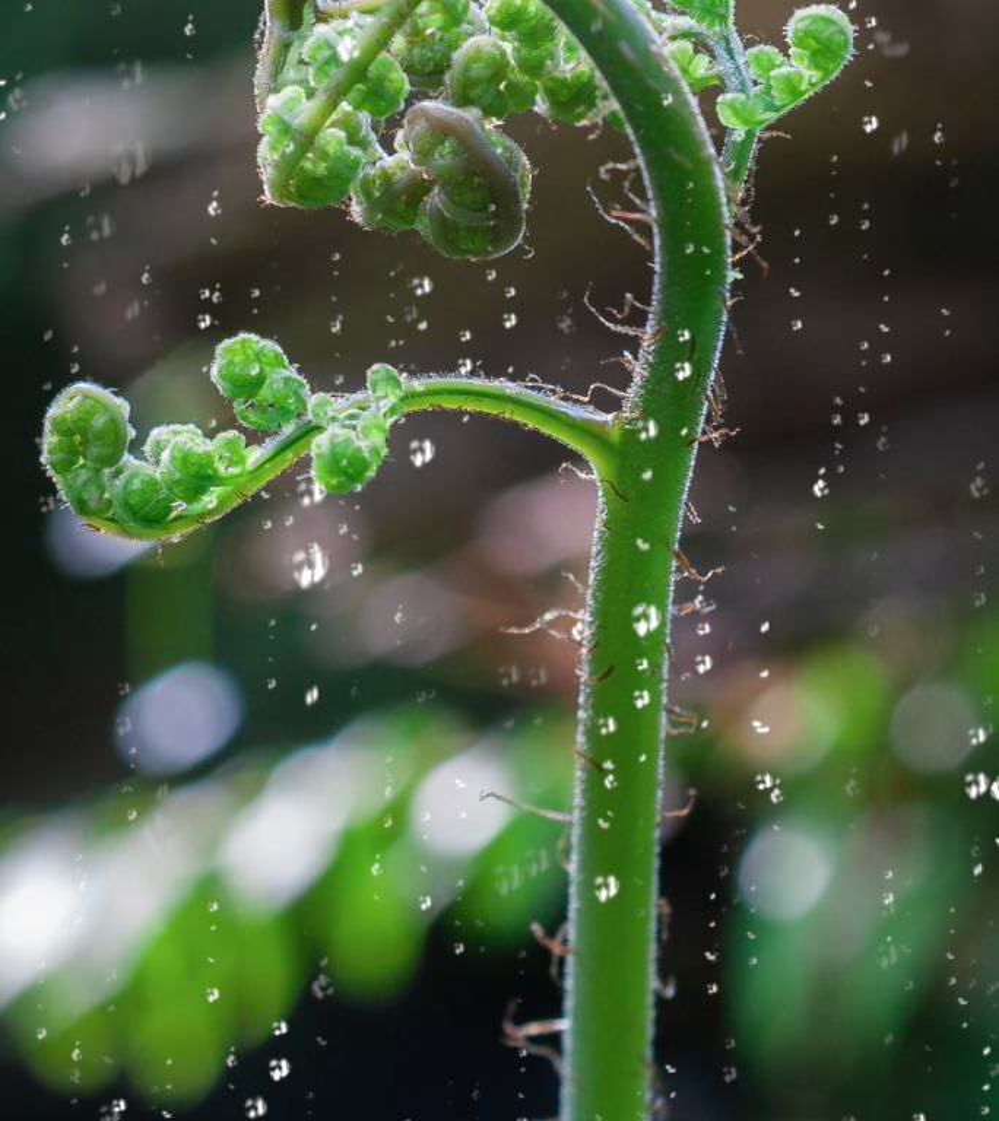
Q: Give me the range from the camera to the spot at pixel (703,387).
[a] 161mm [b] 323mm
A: a
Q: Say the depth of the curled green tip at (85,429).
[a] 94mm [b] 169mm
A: b
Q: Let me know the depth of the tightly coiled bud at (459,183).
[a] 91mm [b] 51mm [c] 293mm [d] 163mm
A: d
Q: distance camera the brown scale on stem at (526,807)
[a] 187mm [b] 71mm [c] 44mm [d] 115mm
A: a
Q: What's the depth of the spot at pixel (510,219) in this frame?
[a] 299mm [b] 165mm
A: b
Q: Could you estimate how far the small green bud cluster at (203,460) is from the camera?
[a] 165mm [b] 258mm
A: a
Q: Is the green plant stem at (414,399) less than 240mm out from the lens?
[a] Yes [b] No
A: a
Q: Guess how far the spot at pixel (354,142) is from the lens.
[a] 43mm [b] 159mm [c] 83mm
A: b
